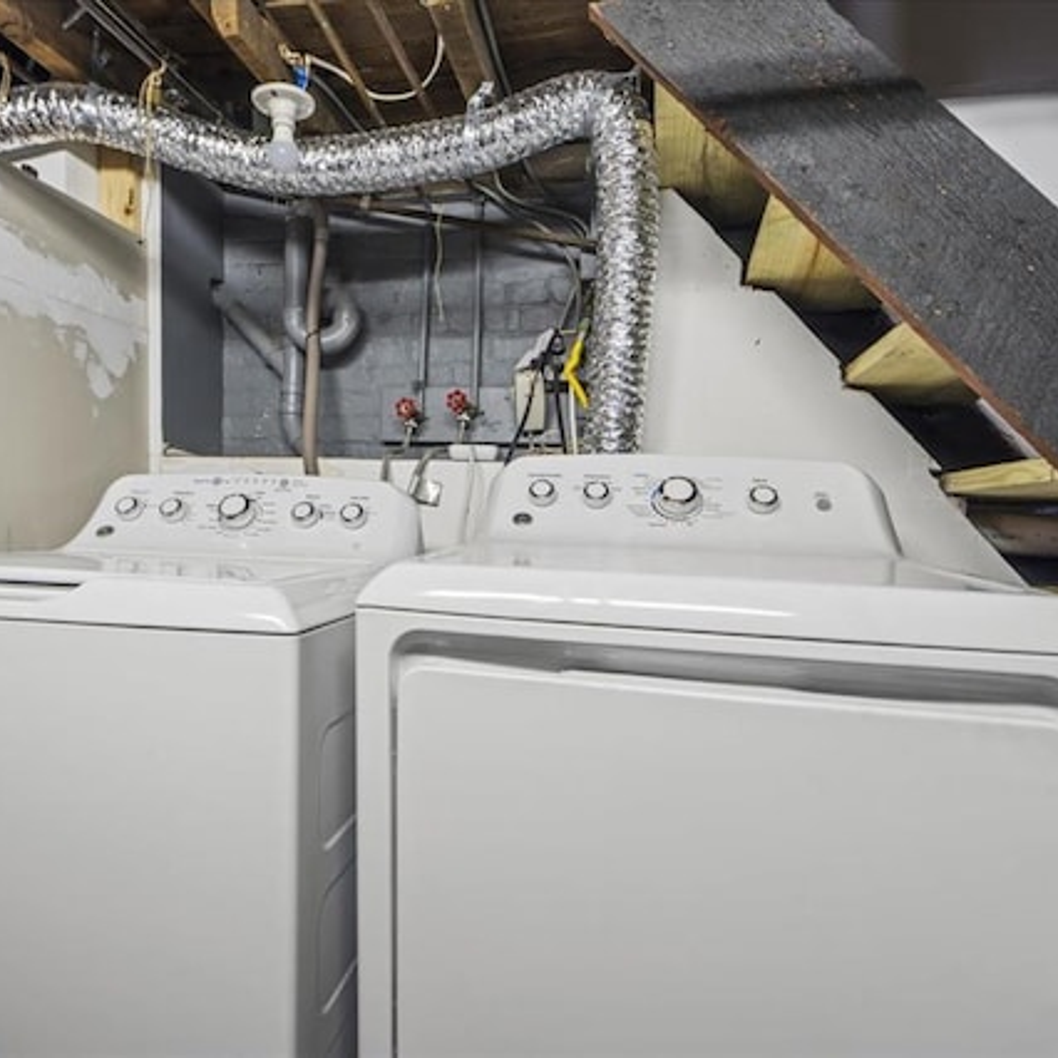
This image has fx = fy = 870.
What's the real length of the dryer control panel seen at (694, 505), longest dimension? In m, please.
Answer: 0.60 m
